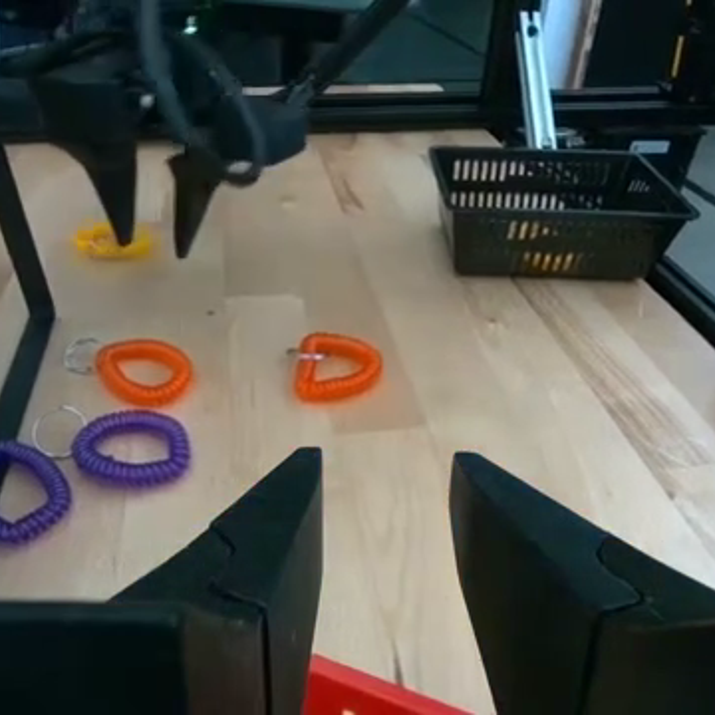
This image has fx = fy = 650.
What move in the plane normal to the approach direction makes the tool tip face the black basket seen at <561, 215> head-on? (in mm)
About 136 millimeters right and 6 millimeters up.
Going 140 millimeters along the direction the fingers point: short of the black basket seen at <561, 215> still?
yes
